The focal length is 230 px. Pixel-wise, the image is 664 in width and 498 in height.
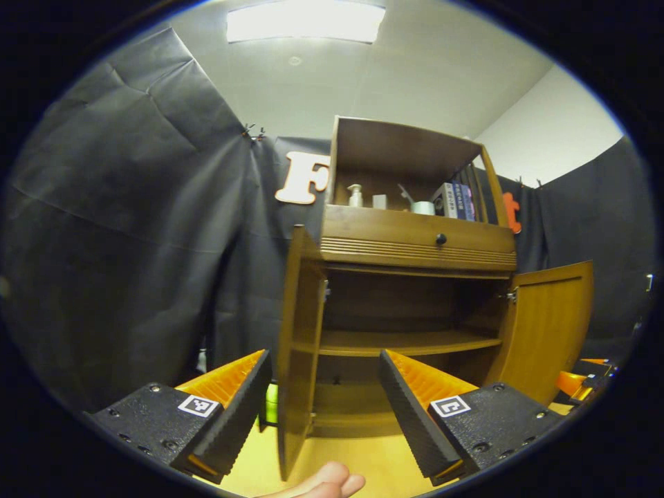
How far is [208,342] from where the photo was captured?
0.641 m

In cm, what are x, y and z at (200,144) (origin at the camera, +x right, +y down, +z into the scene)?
(-45.5, -42.0, 59.2)

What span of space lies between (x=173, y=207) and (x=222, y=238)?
0.699 ft

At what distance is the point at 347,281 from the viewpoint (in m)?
0.787

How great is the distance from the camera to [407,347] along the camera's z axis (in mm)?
487

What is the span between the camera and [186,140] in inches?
20.33

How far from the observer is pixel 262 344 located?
747 mm

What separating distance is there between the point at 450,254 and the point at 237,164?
897mm

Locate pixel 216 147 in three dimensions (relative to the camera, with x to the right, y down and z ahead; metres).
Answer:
(-0.445, -0.451, 0.693)

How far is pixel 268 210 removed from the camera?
89.8 cm

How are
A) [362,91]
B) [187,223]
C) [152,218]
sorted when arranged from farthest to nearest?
[362,91] > [187,223] > [152,218]

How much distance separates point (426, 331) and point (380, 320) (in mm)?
187

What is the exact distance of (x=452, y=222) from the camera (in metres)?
0.488

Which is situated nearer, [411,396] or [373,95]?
[411,396]

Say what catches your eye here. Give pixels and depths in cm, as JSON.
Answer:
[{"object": "shoe cabinet", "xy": [417, 242], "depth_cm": 47.1}]

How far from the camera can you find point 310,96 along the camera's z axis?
158.1 centimetres

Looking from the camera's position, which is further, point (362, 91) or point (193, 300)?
point (362, 91)

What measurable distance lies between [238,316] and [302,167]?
30.49 inches
